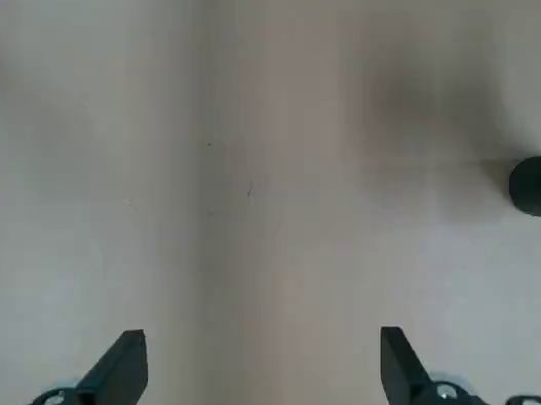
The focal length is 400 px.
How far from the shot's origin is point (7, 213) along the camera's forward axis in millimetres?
664

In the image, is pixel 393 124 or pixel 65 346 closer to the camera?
pixel 393 124

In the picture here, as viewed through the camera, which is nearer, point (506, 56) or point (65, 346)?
point (506, 56)

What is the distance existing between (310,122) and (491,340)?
0.46 metres

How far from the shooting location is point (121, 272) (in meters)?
0.66

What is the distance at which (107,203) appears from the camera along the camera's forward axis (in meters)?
0.66

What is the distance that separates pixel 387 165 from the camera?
62.9 centimetres

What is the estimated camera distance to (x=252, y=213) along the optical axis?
643 millimetres

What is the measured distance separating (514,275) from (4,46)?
90.6 centimetres

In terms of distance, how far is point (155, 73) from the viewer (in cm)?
64.2

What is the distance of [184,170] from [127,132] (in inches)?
4.35

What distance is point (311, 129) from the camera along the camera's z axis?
63.3cm

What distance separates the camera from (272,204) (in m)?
0.64

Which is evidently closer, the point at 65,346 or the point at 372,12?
the point at 372,12

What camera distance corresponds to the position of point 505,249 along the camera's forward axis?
0.62m

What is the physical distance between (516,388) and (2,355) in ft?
2.76

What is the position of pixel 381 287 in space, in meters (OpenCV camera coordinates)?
(0.179, 0.138, 0.638)

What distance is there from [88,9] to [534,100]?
28.89 inches

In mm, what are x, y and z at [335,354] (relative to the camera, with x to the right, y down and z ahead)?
(105, 247, 647)

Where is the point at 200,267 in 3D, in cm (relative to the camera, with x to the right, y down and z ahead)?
(-11.2, 10.4, 65.1)

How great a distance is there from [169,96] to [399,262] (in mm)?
457
